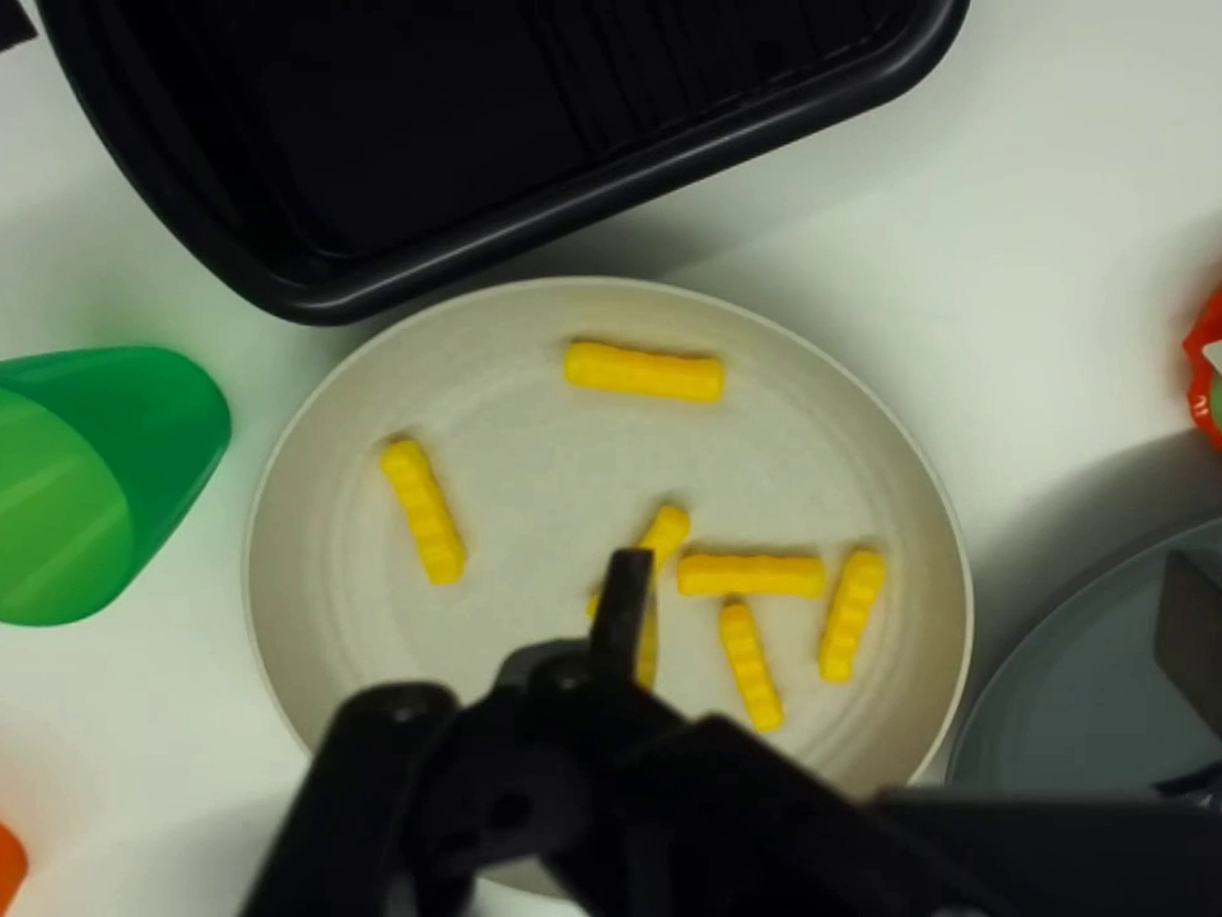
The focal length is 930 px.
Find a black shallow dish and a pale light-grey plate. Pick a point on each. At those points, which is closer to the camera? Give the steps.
Black shallow dish: at (476, 127), depth ≈ 29.3 cm
Pale light-grey plate: at (514, 470), depth ≈ 33.7 cm
Compare the depths: 29.3 < 33.7
Closer: black shallow dish
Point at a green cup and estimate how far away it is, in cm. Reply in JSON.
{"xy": [69, 484], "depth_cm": 31.7}
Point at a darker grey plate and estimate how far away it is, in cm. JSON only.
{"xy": [1088, 699], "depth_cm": 36.1}
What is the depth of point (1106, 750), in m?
0.370
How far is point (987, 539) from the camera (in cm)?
34.5
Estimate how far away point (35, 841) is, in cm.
41.6
